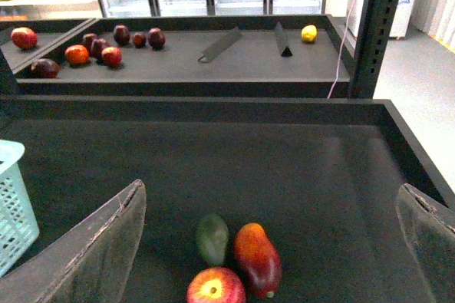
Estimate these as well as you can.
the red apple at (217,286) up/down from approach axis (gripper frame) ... 31.9 centimeters down
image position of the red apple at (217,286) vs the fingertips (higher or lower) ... lower
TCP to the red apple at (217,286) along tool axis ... 16.6 centimeters
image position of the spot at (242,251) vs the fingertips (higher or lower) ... lower
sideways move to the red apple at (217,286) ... 4.6 centimeters to the left
